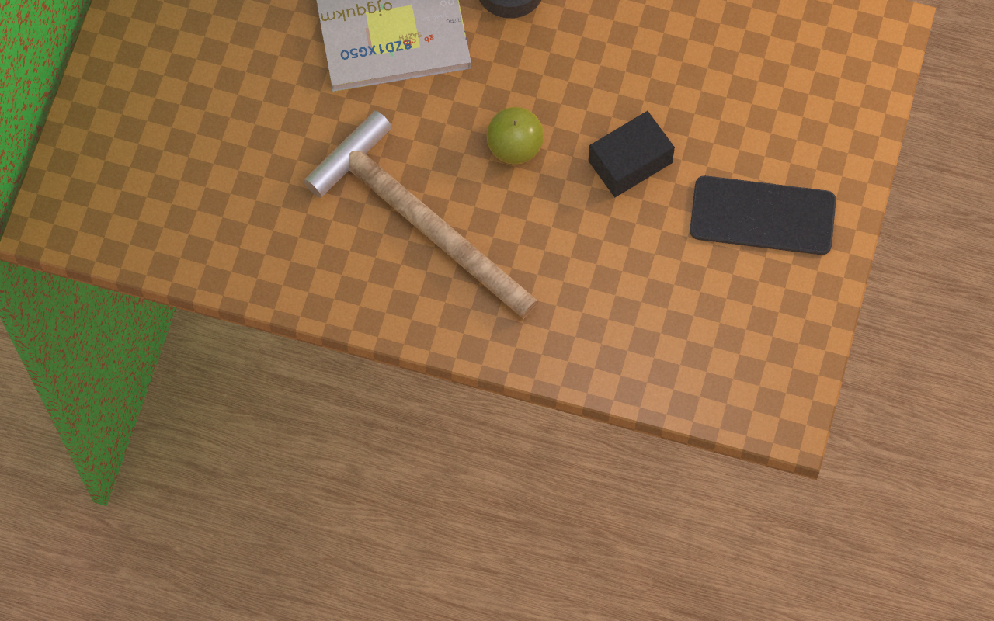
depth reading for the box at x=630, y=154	2.8 m
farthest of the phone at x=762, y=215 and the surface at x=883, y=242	the surface at x=883, y=242
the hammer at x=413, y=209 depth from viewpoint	2.8 m
